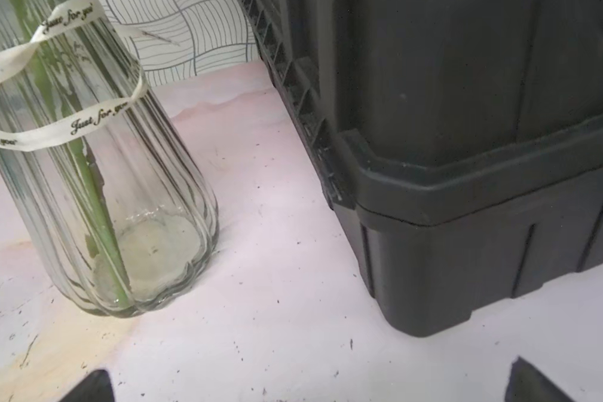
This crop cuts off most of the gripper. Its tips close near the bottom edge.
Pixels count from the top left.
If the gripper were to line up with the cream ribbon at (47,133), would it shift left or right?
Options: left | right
left
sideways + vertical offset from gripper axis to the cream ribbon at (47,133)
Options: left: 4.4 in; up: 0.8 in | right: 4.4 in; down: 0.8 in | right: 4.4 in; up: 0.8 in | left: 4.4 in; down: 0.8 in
left: 4.4 in; up: 0.8 in
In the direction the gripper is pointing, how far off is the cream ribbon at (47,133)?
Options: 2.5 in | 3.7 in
3.7 in
